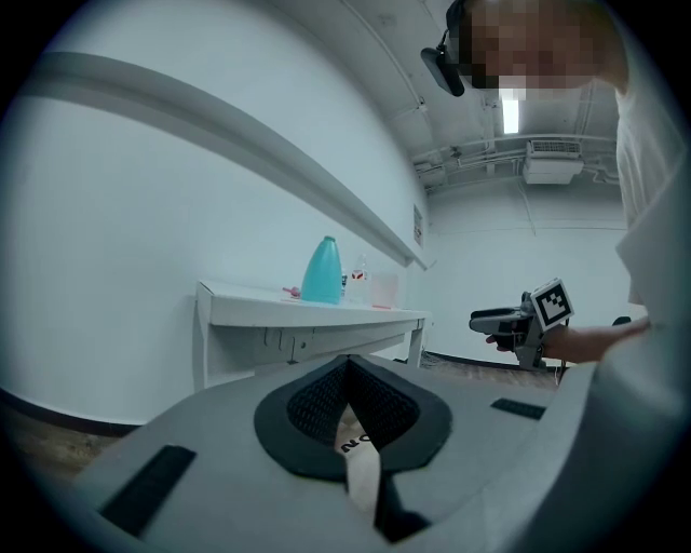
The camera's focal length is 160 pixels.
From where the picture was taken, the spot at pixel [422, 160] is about 2.14 metres away.
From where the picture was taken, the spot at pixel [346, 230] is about 1.23 metres away.
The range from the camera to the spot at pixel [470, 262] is 2.21 metres.
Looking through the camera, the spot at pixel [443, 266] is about 2.47 metres away.
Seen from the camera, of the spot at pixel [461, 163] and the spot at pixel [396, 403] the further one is the spot at pixel [461, 163].
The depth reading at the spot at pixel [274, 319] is 0.15 metres.
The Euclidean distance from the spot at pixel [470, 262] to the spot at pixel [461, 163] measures 1.67 metres.
